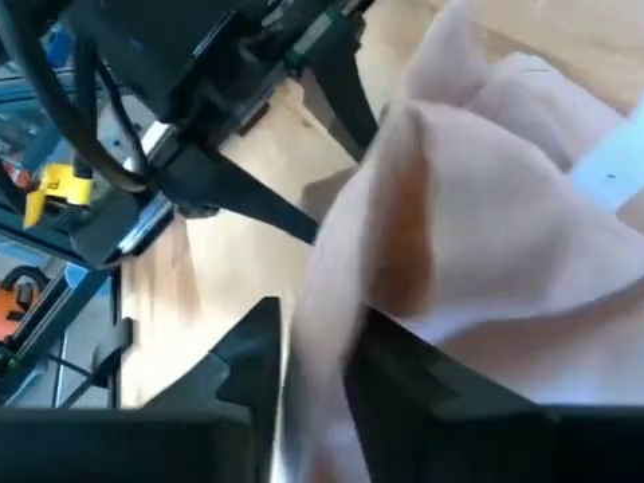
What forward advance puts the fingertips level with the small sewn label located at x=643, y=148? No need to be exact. approx. 4 cm
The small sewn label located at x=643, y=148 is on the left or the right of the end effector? right
